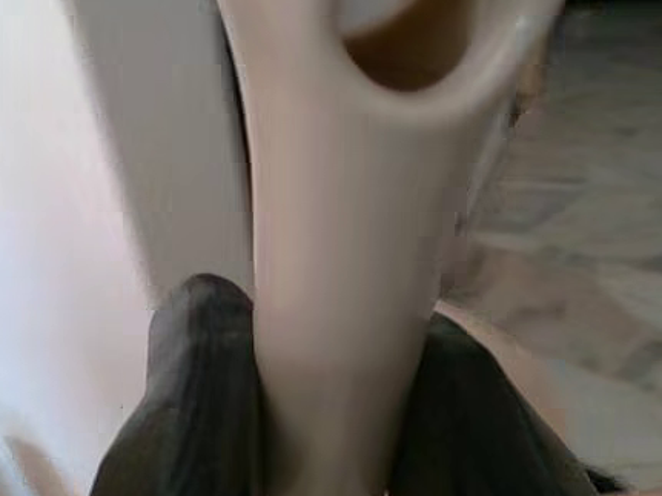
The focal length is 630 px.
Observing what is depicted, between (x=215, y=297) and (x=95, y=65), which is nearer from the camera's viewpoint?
(x=215, y=297)

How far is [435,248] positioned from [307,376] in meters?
0.020

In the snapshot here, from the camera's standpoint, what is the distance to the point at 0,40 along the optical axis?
42.1 centimetres

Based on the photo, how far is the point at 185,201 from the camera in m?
0.502

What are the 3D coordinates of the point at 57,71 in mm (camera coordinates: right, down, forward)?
(-186, -120, 413)

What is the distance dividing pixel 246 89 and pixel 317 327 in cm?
2.5

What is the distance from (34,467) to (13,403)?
0.112 m

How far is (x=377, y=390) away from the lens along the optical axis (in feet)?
0.238

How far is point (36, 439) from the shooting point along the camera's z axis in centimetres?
72.9

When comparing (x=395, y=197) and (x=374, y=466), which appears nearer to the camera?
(x=395, y=197)

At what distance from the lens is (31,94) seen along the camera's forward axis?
1.422 ft

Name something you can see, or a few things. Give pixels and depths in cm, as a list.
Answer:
- broom handle (317, 194): 6.0 cm

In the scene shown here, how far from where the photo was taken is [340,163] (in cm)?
5.9

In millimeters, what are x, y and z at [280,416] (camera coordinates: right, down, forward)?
(-6, 21, 75)

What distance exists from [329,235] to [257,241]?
0.010 metres

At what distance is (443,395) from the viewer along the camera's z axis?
72mm

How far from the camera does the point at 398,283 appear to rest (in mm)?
65

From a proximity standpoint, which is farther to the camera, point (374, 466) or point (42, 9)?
point (42, 9)
